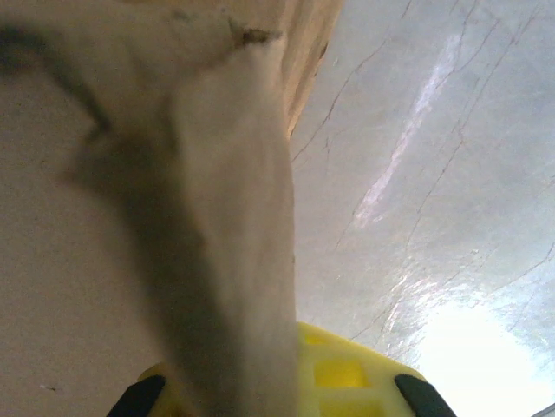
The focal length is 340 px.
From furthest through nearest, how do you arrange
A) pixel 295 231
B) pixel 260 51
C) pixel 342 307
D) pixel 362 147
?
pixel 342 307 → pixel 295 231 → pixel 362 147 → pixel 260 51

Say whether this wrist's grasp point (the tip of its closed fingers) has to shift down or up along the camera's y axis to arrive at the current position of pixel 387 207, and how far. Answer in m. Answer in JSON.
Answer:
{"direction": "up", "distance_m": 0.036}

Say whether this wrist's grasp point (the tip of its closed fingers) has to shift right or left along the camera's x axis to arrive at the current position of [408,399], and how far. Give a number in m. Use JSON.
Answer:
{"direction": "right", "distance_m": 0.021}

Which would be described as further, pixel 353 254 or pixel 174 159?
pixel 353 254

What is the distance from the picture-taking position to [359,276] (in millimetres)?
142

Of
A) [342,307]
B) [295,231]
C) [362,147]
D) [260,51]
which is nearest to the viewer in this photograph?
[260,51]

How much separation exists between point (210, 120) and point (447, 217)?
91 millimetres

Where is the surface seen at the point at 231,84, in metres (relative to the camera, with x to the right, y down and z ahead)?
(-0.011, -0.031, 0.085)

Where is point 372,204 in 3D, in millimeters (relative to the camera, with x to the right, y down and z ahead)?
(34, -2, 118)

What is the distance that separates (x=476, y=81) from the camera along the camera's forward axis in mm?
93

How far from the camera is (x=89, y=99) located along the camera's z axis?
0.294 ft

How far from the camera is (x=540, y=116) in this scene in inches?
3.93

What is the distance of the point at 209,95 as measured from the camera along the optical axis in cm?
8.6

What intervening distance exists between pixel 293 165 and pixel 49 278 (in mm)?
99

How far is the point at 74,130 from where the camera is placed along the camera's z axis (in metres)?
0.10

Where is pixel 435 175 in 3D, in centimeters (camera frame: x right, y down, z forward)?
(5.3, -1.1, 11.2)

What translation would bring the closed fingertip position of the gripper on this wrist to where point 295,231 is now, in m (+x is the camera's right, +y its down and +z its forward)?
(0.006, -0.027, 0.032)

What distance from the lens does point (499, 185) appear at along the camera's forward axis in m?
0.12

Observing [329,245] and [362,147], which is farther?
[329,245]

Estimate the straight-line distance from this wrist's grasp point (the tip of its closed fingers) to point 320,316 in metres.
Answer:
0.07

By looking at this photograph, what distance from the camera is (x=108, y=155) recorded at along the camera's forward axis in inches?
3.89

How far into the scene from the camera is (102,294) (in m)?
0.13

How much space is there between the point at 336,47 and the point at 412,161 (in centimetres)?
4.4

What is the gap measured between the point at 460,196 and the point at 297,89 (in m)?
0.07

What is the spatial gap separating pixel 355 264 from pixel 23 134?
12.0 centimetres

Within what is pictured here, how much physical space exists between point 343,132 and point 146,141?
5.7 cm
